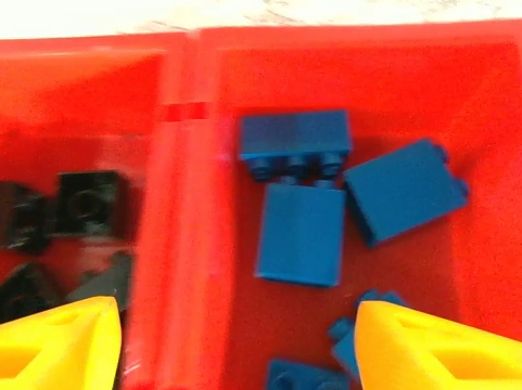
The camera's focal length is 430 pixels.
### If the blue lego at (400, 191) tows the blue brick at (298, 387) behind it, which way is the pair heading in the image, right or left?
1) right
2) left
1

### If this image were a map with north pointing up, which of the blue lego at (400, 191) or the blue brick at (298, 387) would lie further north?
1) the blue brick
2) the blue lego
2

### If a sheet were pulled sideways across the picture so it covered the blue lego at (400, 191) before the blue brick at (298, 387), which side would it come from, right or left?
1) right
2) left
1

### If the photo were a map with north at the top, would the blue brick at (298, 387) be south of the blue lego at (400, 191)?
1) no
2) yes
2

